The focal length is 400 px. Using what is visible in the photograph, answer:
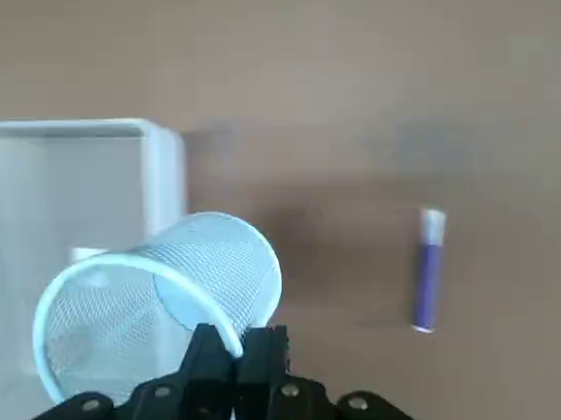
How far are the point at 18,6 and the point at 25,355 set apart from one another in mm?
399

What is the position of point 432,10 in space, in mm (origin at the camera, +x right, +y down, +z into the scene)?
(140, -184, 377)

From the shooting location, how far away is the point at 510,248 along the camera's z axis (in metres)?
0.413

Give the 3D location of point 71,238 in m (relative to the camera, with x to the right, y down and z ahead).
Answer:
(-0.236, 0.033, 0.440)

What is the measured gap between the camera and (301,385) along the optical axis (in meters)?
0.104

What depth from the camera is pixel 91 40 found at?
400mm

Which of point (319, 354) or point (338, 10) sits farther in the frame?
point (319, 354)

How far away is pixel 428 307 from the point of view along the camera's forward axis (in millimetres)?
425

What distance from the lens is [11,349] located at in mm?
471

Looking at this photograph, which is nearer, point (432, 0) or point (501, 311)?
point (432, 0)

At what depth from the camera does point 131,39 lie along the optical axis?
0.398m

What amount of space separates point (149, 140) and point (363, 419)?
30.3 cm

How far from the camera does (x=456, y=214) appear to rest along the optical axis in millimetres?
410

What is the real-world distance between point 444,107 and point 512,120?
65 millimetres

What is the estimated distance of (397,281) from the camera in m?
0.427

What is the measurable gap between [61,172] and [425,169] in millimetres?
384

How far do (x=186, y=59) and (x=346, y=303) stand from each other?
0.305 m

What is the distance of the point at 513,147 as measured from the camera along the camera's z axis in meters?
0.394

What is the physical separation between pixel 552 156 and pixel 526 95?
0.065m

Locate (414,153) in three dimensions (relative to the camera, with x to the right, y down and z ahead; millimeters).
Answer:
(132, -56, 401)
